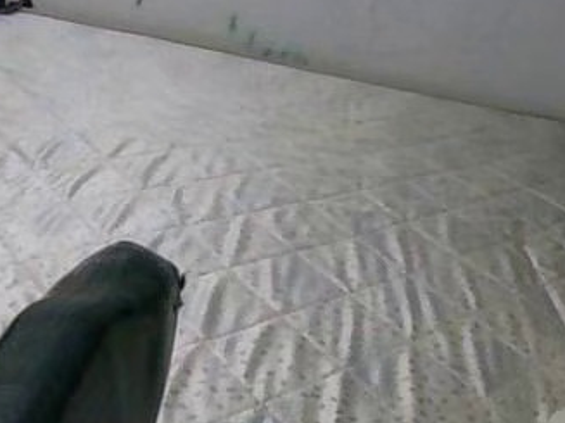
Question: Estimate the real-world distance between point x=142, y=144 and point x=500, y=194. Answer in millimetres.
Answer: It comes to 528 mm.

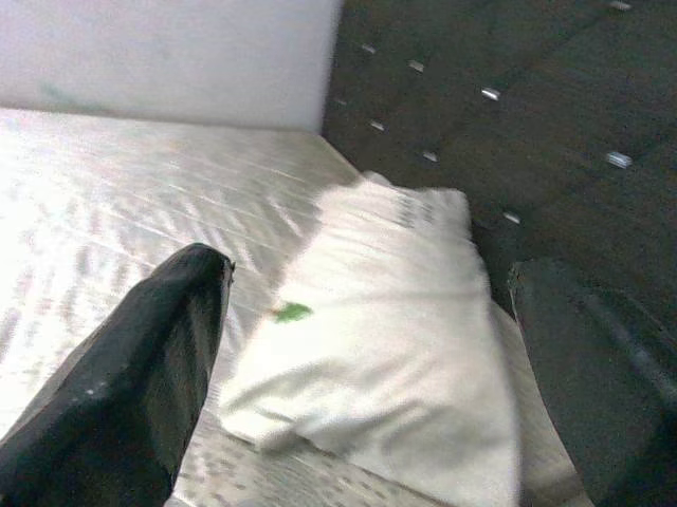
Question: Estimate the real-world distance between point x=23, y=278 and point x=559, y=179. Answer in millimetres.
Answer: It comes to 863 mm.

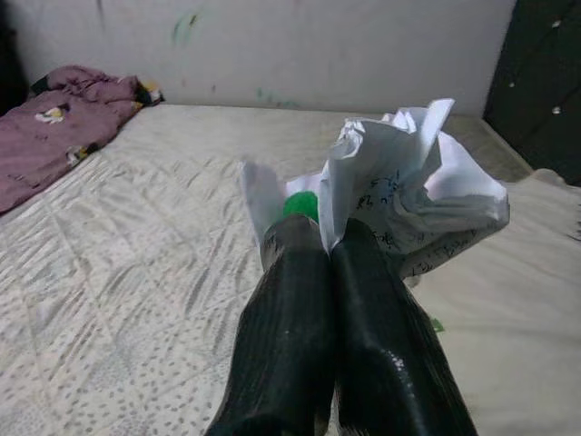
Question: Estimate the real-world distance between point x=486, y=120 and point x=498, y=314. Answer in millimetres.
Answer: It comes to 1071 mm.

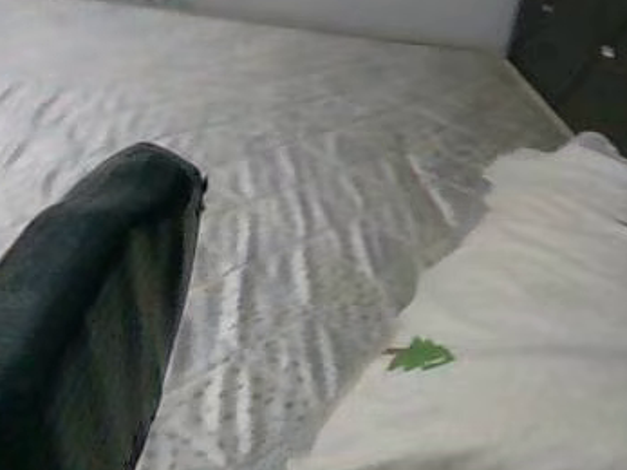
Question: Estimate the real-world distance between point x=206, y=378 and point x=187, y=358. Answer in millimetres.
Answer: It comes to 29 mm.

